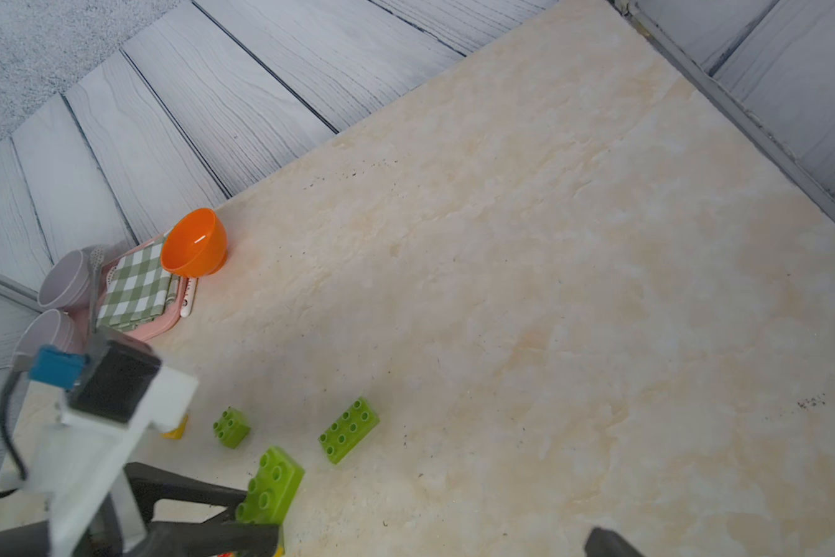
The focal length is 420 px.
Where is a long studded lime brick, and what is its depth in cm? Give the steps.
Pixel: (356, 422)
Endpoints: (324, 453), (370, 408)
Size in the image = sqrt((370 - 324)^2 + (453 - 408)^2) = 64 px
True size: about 6.4 cm
Depth = focal length * true size / size in the image = 420 * 6.4 / 64 = 42.0 cm
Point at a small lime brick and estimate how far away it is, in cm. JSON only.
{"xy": [232, 427], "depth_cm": 48.3}
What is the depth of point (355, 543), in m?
0.379
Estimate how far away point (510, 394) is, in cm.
37.5
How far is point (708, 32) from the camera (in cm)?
41.9
